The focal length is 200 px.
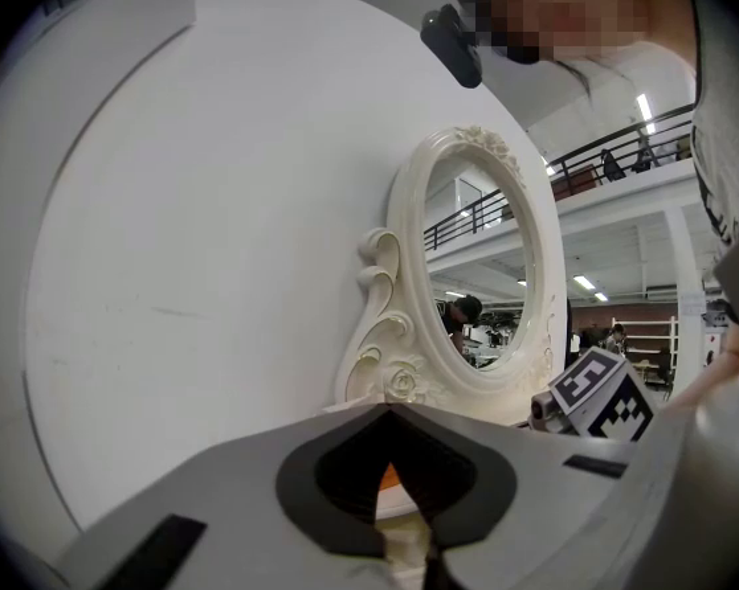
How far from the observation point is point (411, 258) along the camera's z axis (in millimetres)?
304

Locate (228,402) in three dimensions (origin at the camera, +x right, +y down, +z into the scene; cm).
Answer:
(-19.4, 14.4, 21.8)

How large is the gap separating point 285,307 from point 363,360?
13.1 cm

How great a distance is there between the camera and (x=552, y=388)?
0.145 meters

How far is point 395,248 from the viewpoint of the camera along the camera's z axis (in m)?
0.299

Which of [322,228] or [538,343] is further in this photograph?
[538,343]

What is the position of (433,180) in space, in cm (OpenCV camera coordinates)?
(12.6, -23.2, 36.5)

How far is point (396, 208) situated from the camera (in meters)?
0.308

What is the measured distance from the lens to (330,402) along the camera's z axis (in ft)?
0.868

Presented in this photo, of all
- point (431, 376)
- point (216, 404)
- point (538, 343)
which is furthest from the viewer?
point (538, 343)

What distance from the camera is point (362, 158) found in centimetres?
30.9

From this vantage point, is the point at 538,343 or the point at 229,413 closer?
the point at 229,413

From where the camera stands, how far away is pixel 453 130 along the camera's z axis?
368 mm

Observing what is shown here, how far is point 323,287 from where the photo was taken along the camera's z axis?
0.275m

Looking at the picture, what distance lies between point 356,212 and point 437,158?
208 millimetres

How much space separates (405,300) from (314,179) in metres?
0.233

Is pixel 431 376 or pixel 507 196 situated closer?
pixel 431 376

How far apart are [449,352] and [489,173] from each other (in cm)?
48.7

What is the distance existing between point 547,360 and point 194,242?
2.916ft

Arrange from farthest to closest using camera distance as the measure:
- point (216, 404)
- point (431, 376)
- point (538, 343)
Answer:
point (538, 343)
point (431, 376)
point (216, 404)

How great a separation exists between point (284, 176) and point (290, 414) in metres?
0.346

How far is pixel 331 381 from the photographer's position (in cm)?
26.7

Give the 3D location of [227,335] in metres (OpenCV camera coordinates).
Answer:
(-0.187, 0.050, 0.228)
